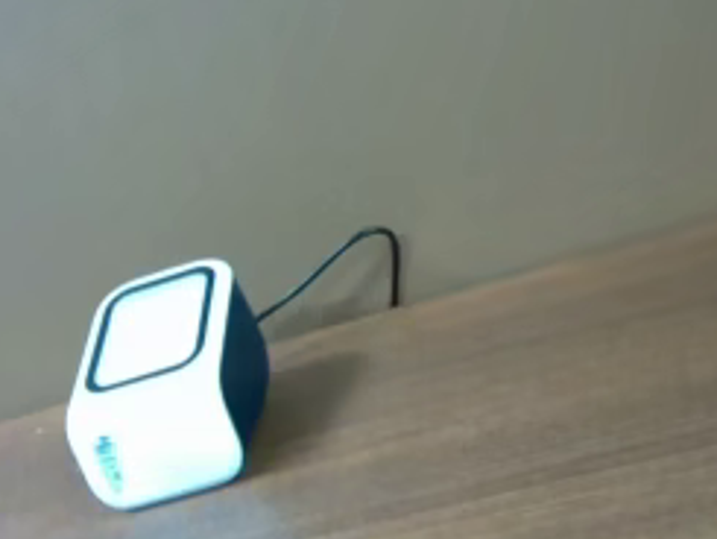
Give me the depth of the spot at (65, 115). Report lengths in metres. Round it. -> 0.65 m
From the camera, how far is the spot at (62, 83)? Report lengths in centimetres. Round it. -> 64 cm
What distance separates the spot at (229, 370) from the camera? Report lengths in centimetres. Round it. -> 54 cm
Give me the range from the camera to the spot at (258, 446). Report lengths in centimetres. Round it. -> 56 cm
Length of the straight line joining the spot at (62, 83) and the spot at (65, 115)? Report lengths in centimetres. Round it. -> 2 cm
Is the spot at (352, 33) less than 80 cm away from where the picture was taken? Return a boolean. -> true
